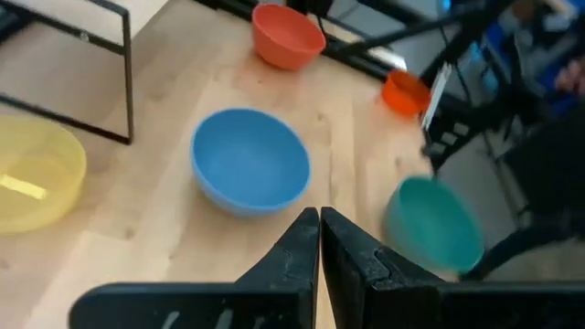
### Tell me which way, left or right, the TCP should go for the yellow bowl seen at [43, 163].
left

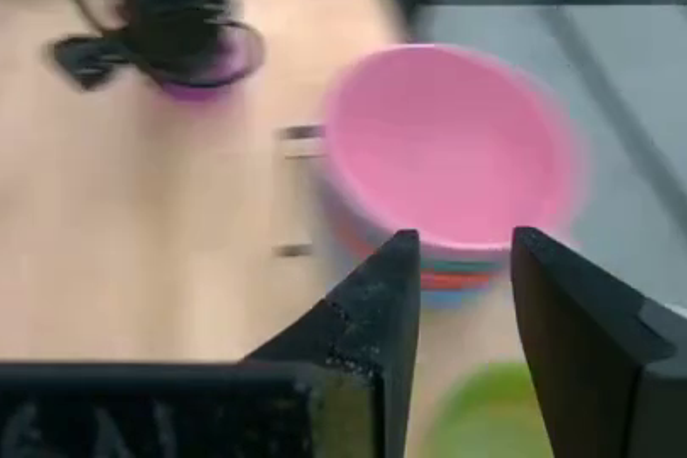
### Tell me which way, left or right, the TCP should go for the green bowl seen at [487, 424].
right

